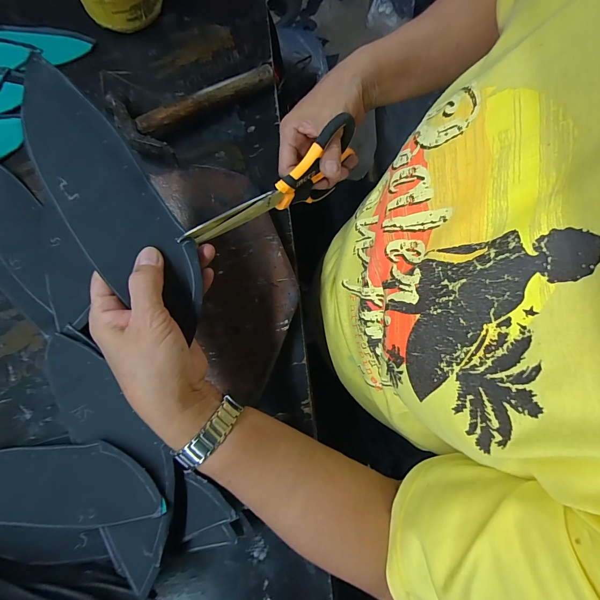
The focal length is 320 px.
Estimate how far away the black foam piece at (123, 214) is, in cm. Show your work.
Edges: (24, 76), (195, 332)
Actual size across the line of sight: about 22.4 cm
Apparent size = sqrt((195 - 24)^2 + (332 - 76)^2) = 308 px
Depth = focal length * actual size / apparent size = 320 * 22.4 / 308 = 23.3 cm
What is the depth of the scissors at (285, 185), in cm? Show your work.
Edges: (196, 244), (354, 121)
Actual size across the line of sight: about 17.8 cm
Apparent size = sqrt((354 - 196)^2 + (244 - 121)^2) = 200 px
Depth = focal length * actual size / apparent size = 320 * 17.8 / 200 = 28.5 cm
